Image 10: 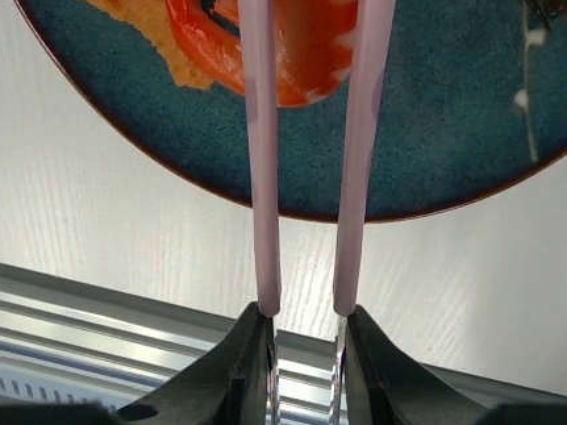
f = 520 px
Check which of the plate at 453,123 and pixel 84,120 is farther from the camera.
pixel 84,120
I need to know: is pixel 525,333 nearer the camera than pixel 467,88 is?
no
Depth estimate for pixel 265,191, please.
12.1 centimeters
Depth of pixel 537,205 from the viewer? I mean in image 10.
22.0 centimeters
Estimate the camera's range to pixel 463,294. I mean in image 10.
25.8 centimeters
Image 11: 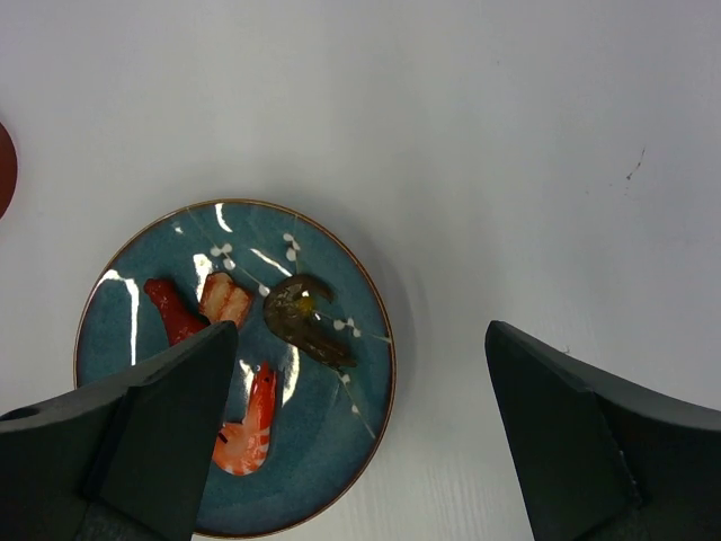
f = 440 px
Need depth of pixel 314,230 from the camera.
27.9 centimeters
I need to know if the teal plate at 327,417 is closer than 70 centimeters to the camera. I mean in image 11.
yes
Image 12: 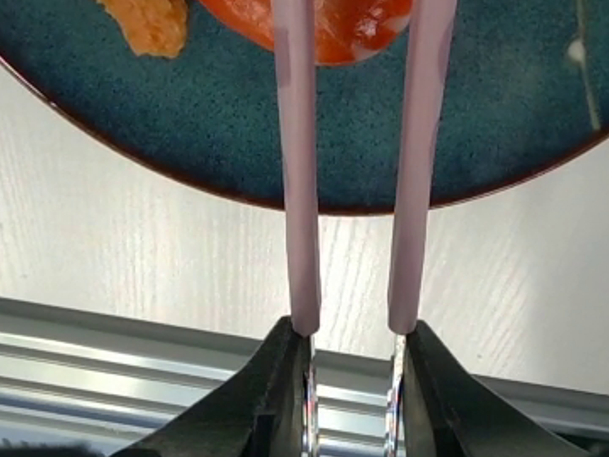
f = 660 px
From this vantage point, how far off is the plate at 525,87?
18.5 centimeters
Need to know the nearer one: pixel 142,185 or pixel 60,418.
pixel 142,185
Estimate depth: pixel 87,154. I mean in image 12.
24.6 centimeters
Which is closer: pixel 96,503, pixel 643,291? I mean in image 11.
pixel 96,503
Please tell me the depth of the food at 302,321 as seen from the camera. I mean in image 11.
28.8 centimeters
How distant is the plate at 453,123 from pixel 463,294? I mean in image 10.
10.8 centimeters
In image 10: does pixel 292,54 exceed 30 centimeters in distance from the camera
no
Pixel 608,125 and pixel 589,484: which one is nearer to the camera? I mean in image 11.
pixel 589,484
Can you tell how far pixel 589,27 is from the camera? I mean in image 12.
17.2 centimeters
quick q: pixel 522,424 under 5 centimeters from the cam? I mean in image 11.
no
